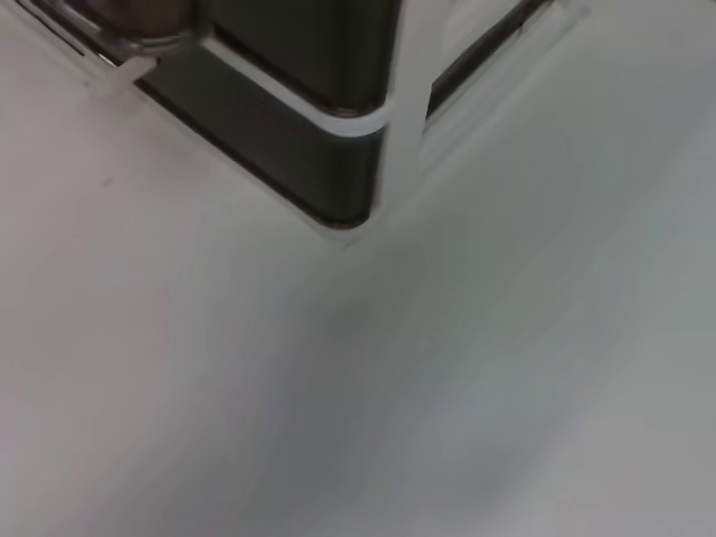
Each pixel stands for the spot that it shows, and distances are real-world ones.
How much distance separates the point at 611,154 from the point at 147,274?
263 mm

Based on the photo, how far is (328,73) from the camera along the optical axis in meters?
0.256

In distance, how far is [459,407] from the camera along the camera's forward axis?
0.323m

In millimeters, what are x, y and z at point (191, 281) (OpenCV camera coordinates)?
(-75, 10, 352)

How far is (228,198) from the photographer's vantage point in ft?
1.220

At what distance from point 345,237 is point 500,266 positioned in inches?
3.23

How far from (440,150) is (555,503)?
7.45 inches

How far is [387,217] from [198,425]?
143 mm

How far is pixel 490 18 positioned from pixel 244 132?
0.128m

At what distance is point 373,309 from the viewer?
0.349 metres

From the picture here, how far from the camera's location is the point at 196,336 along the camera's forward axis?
13.36 inches

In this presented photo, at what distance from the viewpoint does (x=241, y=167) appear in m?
0.377

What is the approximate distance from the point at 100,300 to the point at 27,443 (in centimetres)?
7.3

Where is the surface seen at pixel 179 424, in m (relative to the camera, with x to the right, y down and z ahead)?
(-0.073, 0.074, 0.319)

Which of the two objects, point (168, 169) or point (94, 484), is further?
point (168, 169)

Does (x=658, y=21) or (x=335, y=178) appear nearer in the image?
(x=335, y=178)

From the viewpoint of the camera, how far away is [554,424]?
0.319 metres

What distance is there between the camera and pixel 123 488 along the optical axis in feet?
1.002

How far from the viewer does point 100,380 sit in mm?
328

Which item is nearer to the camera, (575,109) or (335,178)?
(335,178)

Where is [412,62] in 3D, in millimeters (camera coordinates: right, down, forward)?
(28, -78, 270)
